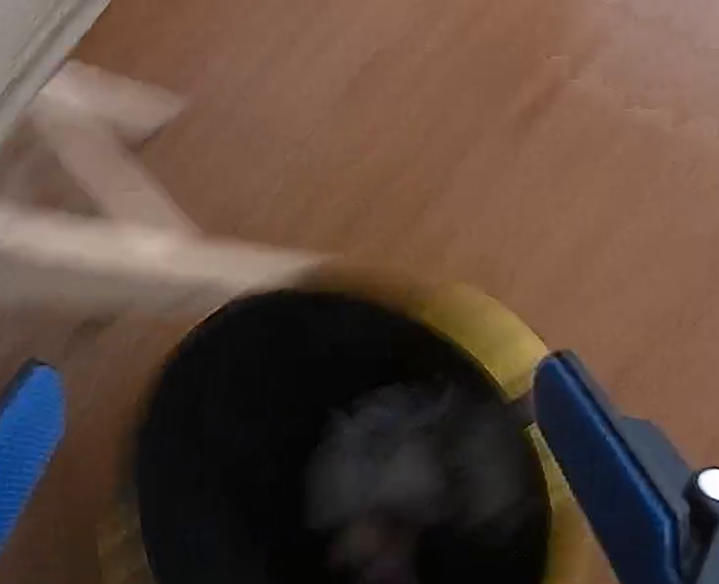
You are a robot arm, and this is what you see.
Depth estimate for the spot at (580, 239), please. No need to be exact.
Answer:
The distance from the camera to the spot at (580, 239) is 51 centimeters.
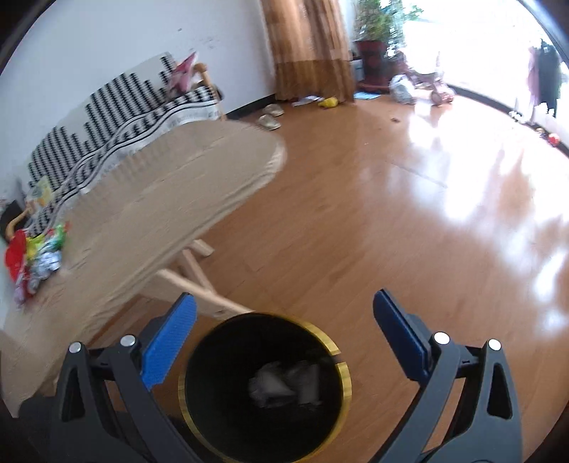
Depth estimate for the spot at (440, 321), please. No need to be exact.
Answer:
The distance from the camera to the spot at (440, 321) is 44 centimeters.
